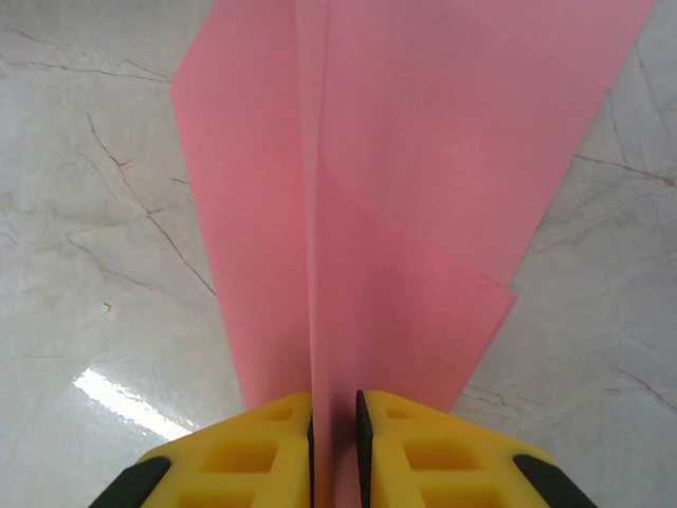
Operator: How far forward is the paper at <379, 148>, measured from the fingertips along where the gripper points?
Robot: 3.2 cm.
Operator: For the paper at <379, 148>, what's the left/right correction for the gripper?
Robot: Right: 0.9 cm.
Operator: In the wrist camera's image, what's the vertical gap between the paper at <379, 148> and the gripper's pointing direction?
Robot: Up: 5.2 cm.
